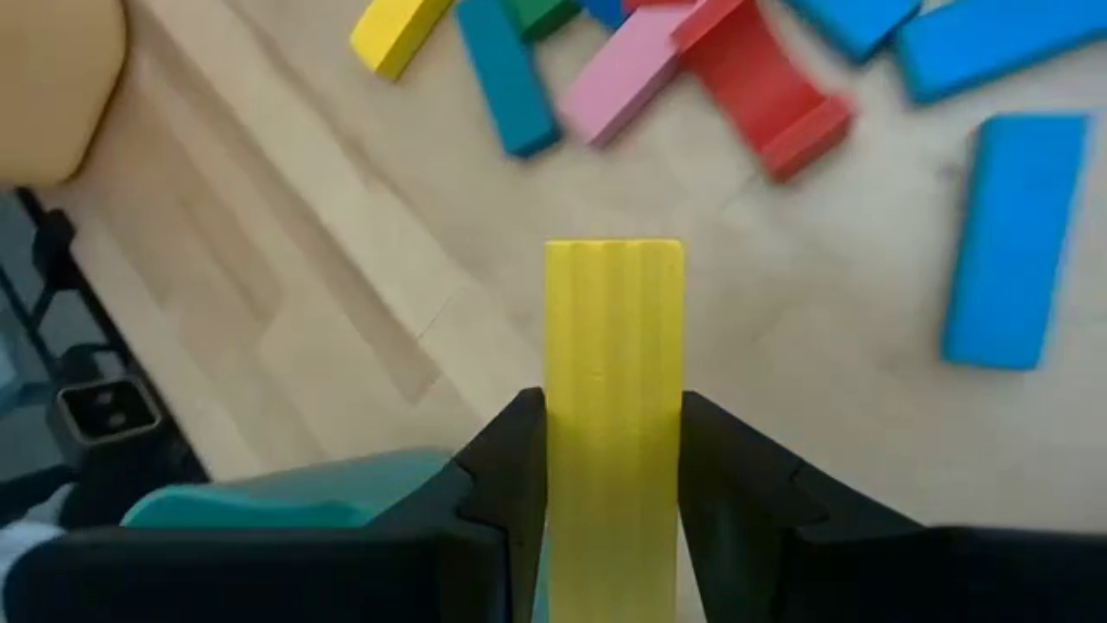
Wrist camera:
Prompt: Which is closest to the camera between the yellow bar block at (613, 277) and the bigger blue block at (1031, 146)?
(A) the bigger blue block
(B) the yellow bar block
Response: B

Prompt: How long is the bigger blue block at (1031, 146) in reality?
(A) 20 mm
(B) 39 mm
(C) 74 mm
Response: C

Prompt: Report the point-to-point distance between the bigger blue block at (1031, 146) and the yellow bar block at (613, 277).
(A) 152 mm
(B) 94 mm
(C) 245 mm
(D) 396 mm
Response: A

